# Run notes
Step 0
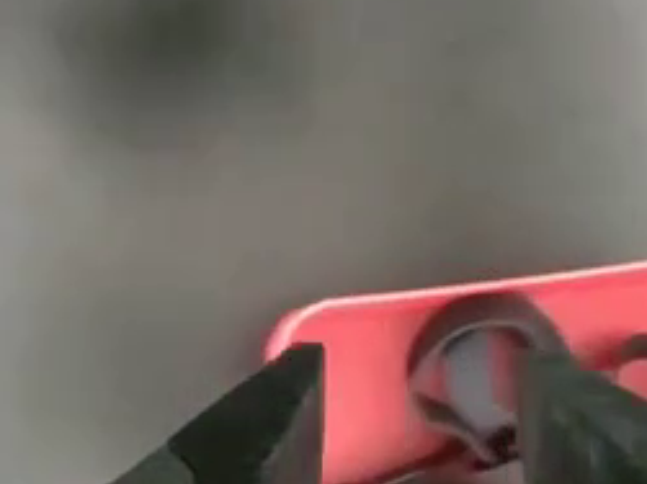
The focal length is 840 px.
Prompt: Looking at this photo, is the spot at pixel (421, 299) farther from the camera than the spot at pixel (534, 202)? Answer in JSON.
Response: {"value": false}

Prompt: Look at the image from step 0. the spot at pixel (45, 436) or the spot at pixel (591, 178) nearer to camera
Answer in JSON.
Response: {"value": "spot at pixel (45, 436)"}

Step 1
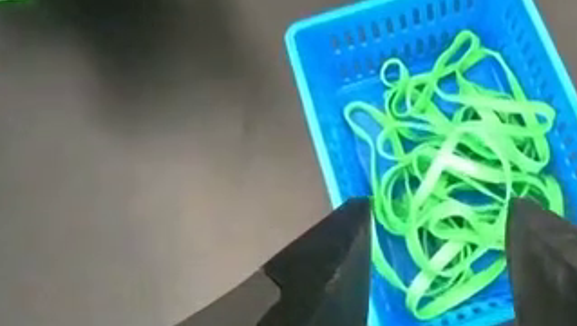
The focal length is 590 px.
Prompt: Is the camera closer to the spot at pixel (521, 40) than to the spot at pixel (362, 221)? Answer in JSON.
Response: {"value": false}

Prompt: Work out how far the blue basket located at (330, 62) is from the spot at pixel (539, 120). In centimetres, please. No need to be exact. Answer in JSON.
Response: {"value_cm": 11}

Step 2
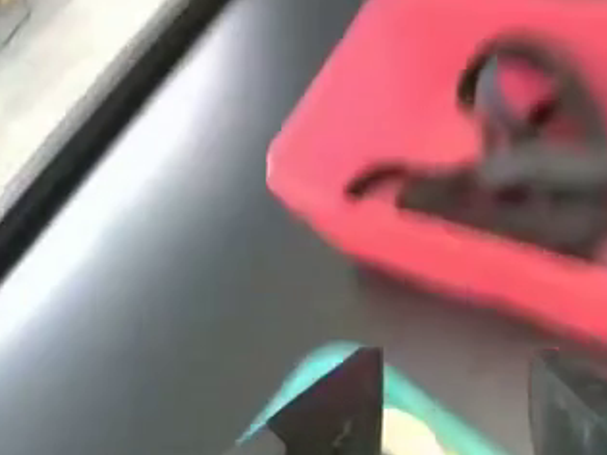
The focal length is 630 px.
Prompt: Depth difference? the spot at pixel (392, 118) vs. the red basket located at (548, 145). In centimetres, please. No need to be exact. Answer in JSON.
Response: {"value_cm": 7}

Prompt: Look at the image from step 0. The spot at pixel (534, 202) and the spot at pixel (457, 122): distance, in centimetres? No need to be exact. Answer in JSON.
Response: {"value_cm": 5}

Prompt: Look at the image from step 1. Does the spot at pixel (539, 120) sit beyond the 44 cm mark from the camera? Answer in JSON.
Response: {"value": false}

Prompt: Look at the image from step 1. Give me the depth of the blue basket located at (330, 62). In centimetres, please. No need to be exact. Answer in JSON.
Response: {"value_cm": 30}

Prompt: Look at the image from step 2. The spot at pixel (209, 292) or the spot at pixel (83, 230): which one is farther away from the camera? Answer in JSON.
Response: {"value": "spot at pixel (83, 230)"}

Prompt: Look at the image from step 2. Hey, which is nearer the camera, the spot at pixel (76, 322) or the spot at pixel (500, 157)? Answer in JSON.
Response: {"value": "spot at pixel (500, 157)"}

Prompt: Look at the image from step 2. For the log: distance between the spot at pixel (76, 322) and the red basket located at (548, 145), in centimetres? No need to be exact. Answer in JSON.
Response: {"value_cm": 28}

